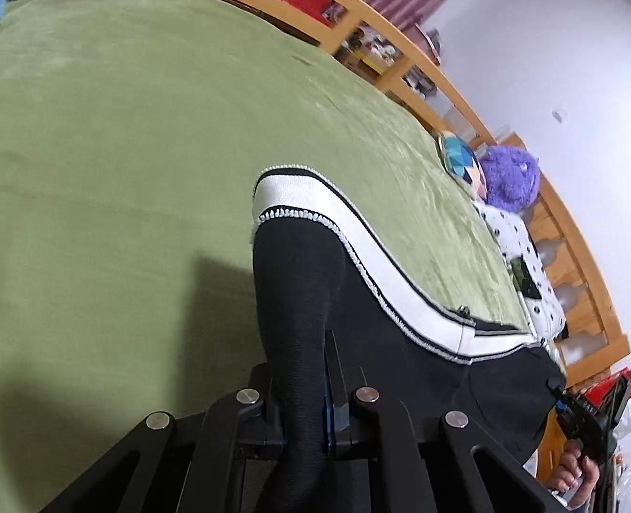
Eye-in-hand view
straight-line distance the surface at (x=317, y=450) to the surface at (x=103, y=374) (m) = 0.14
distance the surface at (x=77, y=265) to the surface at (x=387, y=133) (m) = 0.78
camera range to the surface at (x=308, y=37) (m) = 0.80
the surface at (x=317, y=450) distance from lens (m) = 0.07
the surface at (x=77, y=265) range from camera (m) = 0.14
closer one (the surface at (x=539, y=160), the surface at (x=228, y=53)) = surface at (x=228, y=53)
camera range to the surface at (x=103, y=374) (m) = 0.12
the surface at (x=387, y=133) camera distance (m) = 0.74
